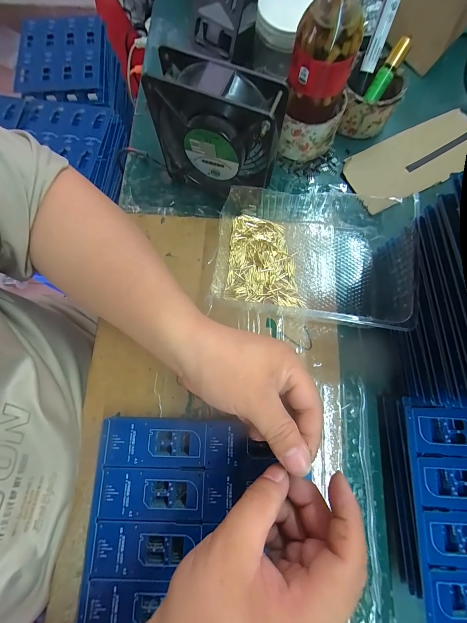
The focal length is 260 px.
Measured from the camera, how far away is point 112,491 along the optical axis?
0.232 m

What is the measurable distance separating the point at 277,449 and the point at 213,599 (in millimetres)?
80

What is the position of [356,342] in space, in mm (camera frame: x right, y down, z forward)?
(132, 33, 279)

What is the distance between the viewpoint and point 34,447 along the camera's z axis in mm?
220

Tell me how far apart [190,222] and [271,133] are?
0.134 m

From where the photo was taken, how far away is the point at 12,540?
20.7 cm

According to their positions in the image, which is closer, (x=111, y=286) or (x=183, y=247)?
(x=111, y=286)

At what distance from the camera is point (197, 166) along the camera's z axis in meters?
0.287

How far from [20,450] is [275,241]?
1.013 ft

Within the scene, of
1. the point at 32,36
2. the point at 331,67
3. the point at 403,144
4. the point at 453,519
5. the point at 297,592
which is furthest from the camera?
the point at 32,36

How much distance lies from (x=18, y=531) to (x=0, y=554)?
0.049 feet

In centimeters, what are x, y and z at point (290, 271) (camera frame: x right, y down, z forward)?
(6.4, -4.5, 29.5)

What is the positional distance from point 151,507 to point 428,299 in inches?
11.99

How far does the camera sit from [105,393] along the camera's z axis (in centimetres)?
27.0

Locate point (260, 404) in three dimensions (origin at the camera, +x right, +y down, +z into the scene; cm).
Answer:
(1.9, 6.3, 17.7)

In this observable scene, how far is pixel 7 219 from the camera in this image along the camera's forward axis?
21.0 centimetres

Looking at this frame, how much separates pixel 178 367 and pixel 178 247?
0.512 ft

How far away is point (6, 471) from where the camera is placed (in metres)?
0.205

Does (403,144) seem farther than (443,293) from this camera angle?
Yes

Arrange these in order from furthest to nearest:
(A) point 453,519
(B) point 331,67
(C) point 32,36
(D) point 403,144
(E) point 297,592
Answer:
(C) point 32,36
(D) point 403,144
(B) point 331,67
(A) point 453,519
(E) point 297,592

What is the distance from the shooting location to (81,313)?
400mm

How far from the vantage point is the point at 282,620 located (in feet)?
0.402
